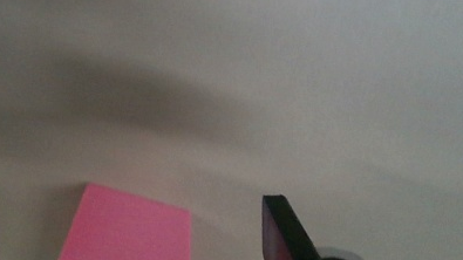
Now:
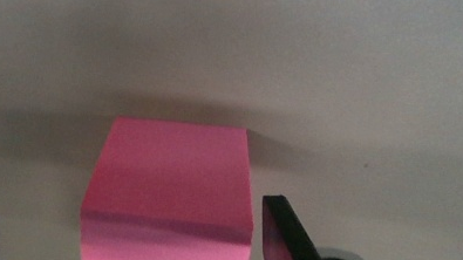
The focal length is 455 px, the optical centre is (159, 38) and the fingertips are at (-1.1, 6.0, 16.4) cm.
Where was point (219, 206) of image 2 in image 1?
out of view
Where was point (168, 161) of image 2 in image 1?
[128, 230]
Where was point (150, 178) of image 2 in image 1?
[114, 244]
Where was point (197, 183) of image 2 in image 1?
[150, 254]
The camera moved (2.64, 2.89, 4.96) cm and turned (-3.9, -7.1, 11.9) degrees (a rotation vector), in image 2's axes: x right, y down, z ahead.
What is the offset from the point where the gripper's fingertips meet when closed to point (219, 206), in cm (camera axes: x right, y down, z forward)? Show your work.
In image 1: out of view, so can't triangulate
Depth ≈ 14.7 cm
Right of the camera = (x - centre x) × depth / focal length = (219 - 159) × 14.7 / 455 = 1.9 cm
Down from the camera = (y - centre y) × depth / focal length = (206 - 38) × 14.7 / 455 = 5.4 cm
From the fingertips = (right, down, depth) - fingertips = (1.9, 5.4, 14.7) - (-1.1, 6.0, 16.4) = (3.0, -0.6, -1.7) cm
Is that point where the fingertips would close? maybe
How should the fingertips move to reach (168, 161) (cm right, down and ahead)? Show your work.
In image 1: (128, 230)
Lens distortion: small
Without the rotation = (128, 230) rotated by (3.9, 7.1, -11.9) degrees = (220, 192)
Shift in x = 220 - 168 = 52 px
Pixels from centre = 220 - 159 = 61 px
Depth = (focal length × move right - pixels from centre × move ahead) / shift = (455 × 2.64 - 61 × 4.96) / 52 = (1201.2 - 302.56) / 52 = 898.64 / 52 = 17.3 cm
Right of the camera = (x - centre x) × depth / focal length = (168 - 159) × 17.3 / 455 = 0.3 cm
Down from the camera = (y - centre y) × depth / focal length = (161 - 38) × 17.3 / 455 = 4.7 cm
From the fingertips = (right, down, depth) - fingertips = (0.3, 4.7, 17.3) - (-1.1, 6.0, 16.4) = (1.4, -1.3, 0.9) cm
Is that point where the fingertips would close? maybe
